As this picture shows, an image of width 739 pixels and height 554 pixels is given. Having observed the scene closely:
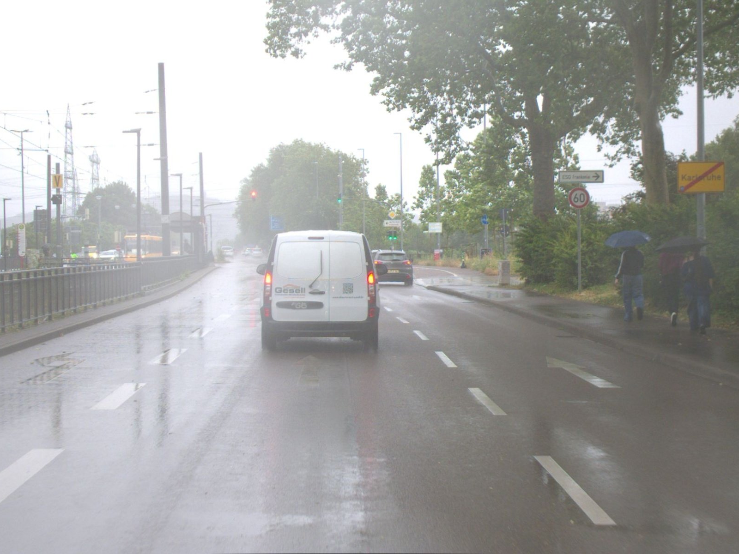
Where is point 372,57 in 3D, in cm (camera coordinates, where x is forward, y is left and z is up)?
(5075, -8, 700)

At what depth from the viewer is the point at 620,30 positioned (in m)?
40.7

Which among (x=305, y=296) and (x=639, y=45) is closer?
(x=305, y=296)

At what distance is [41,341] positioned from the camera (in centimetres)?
2283

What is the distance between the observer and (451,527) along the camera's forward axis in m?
7.68

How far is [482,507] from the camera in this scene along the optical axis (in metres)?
8.25

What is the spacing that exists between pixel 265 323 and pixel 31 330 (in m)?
3.80

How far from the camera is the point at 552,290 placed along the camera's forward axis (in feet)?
166

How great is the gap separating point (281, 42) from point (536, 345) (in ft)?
100

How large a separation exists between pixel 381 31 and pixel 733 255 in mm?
24038

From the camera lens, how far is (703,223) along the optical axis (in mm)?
33582

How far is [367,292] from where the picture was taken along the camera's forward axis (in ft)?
73.5

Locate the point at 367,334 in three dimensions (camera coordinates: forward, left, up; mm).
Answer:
(22552, 31, -809)

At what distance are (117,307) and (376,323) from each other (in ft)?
40.8

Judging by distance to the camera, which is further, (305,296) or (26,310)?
(26,310)

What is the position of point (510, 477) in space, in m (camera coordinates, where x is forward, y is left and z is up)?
(9.42, -0.84, -1.18)

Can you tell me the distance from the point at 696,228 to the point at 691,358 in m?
13.4

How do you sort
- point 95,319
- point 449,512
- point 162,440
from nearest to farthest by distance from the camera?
point 449,512
point 162,440
point 95,319

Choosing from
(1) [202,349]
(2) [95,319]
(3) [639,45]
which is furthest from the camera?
(3) [639,45]

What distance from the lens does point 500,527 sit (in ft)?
24.5

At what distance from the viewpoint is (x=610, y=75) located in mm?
39823

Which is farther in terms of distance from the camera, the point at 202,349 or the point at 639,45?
the point at 639,45

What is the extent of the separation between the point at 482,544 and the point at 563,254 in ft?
137
